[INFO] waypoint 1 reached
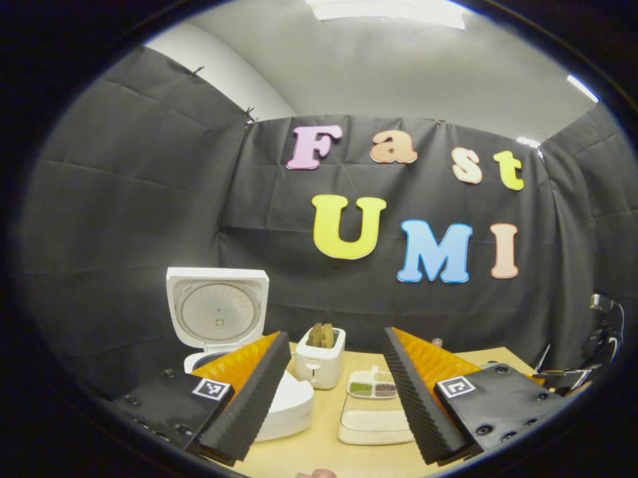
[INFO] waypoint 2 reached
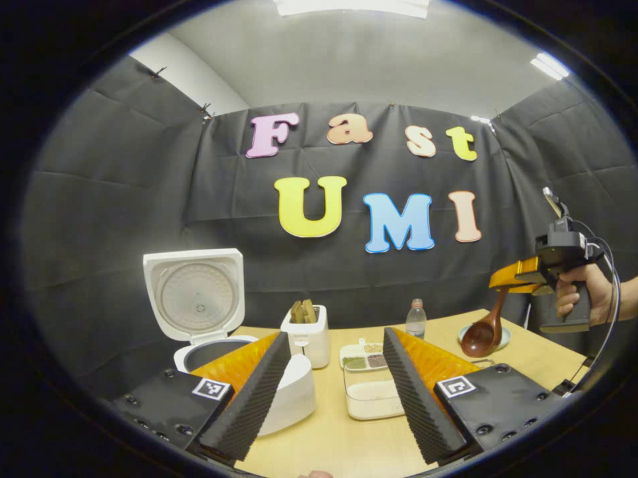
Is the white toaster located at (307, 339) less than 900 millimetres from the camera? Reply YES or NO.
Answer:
YES.
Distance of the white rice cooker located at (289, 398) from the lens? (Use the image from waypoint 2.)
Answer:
260 millimetres.
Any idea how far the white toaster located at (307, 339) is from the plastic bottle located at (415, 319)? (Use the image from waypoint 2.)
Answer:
I'd say 333 millimetres.
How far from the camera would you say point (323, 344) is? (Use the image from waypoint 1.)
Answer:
About 597 millimetres.
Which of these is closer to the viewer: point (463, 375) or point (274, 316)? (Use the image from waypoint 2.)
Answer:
Point (463, 375) is closest.
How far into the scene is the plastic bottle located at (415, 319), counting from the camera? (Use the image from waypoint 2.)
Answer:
Close to 553 millimetres.
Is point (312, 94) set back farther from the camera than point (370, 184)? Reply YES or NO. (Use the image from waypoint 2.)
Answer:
YES.
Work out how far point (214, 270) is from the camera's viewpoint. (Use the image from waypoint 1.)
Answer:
It's roughly 446 millimetres from the lens.
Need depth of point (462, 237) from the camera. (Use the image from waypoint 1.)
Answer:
Approximately 802 millimetres.
